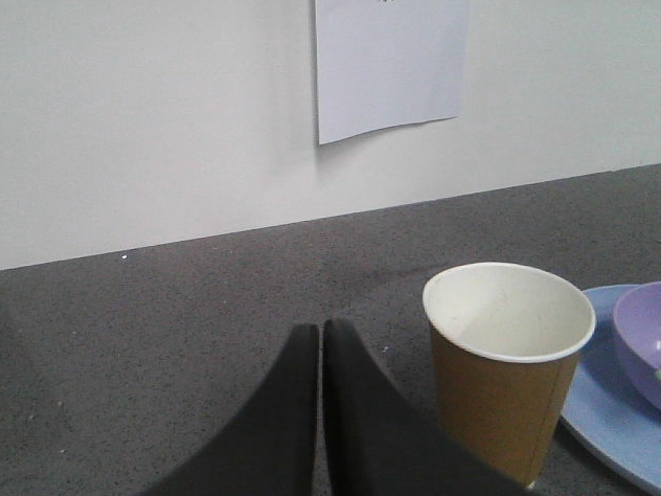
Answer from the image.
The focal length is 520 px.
- How far away does the plate at <611, 395> sit from the point where this was shot? Reply in plain English.
- The scene depth at the plate at <611, 395> is 37.7 centimeters.
- Distance to the point at <495, 32> exceeds distance to the point at <68, 47> by how much? Reply in plain English.
- Depth-wise, the point at <495, 32> exceeds the point at <68, 47> by 10.4 centimeters.
- Which sits further from the lens, the point at <388, 431> or the point at <571, 256>? Reply in plain English.
- Of the point at <571, 256> and the point at <388, 431>, the more distant from the viewpoint is the point at <571, 256>.
- Tell me the distance from the viewpoint to the point at <613, 244>. Reply in plain English.
- The range from the camera to the point at <613, 244> is 57.1 centimeters.
- How far is the plate at <611, 395> from the point at <571, 256>? Reply in plain English.
- The segment joining the plate at <611, 395> and the point at <571, 256> has a length of 20.8 centimeters.
- Tell me the distance between the camera and the point at <89, 253>. Reply in plain English.
- Measured from the camera, the point at <89, 253> is 61.8 centimeters away.
